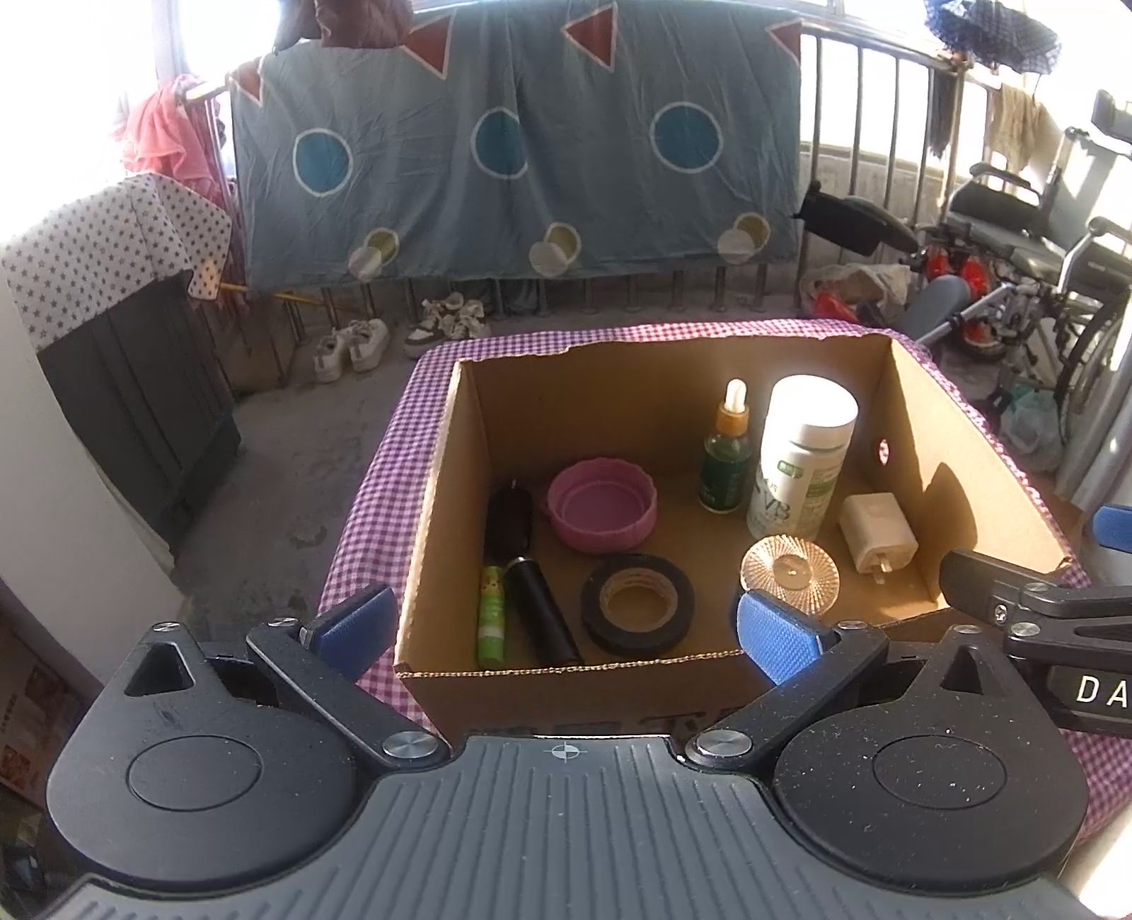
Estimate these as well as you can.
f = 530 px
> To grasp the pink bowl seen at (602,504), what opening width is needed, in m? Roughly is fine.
Best guess: 0.07 m.
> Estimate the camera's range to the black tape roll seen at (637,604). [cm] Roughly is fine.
I'd say 29 cm.
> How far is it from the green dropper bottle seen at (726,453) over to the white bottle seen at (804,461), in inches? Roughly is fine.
I get 2 in.
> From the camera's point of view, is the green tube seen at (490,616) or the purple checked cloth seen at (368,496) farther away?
I think the purple checked cloth.
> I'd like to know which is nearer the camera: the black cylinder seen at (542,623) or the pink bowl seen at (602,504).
The black cylinder is closer to the camera.
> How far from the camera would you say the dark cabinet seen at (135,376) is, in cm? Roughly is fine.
76 cm, roughly.
